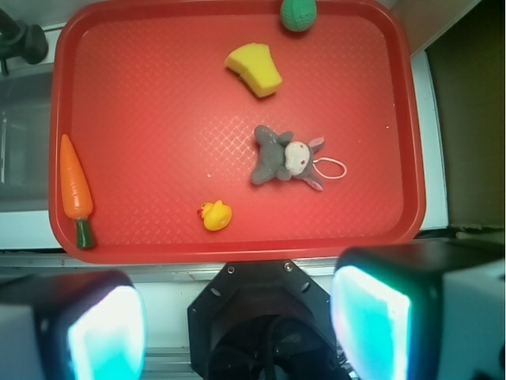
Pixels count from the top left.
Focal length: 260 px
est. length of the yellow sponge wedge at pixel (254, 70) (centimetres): 6.1
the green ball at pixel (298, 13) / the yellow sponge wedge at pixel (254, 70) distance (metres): 0.084
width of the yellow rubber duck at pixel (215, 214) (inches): 1.2
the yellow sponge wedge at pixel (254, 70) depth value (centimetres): 26.9
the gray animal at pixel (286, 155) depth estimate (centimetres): 25.7
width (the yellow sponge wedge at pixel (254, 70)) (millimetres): 39
